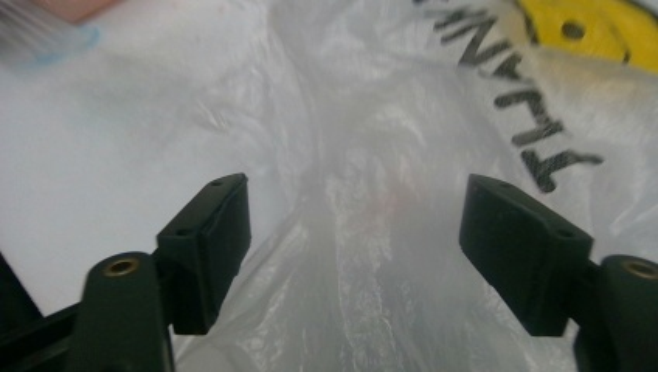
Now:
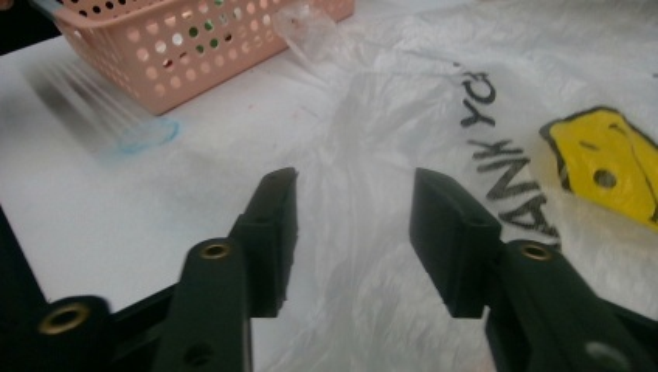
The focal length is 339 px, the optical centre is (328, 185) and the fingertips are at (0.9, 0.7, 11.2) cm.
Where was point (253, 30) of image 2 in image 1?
out of view
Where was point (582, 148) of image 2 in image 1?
[547, 1]
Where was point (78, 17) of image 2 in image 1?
out of view
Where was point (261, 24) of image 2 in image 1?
out of view
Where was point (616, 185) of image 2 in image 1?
[585, 35]
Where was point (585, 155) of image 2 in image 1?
[551, 8]
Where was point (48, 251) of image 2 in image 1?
out of view
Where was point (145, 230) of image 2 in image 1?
[63, 128]
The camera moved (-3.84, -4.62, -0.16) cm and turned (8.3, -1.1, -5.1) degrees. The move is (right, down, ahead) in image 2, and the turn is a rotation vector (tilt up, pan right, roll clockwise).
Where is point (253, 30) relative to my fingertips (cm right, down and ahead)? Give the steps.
In image 1: out of view, so can't triangulate
Estimated depth ≈ 31.3 cm
Right of the camera ≈ -6.9 cm
Down from the camera ≈ -14.5 cm
From the fingertips = (right, down, depth) − fingertips = (-6.9, -14.5, 31.3) − (0.9, 0.7, 11.2) = (-7.8, -15.2, 20.1) cm
Between the fingers? no
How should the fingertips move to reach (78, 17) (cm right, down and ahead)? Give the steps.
In image 1: out of view, so can't triangulate
Estimated depth ≈ 23.4 cm
Right of the camera ≈ -17.5 cm
Down from the camera ≈ -11.8 cm
From the fingertips = (right, down, depth) − fingertips = (-17.5, -11.8, 23.4) − (0.9, 0.7, 11.2) = (-18.4, -12.5, 12.2) cm
Between the fingers? no
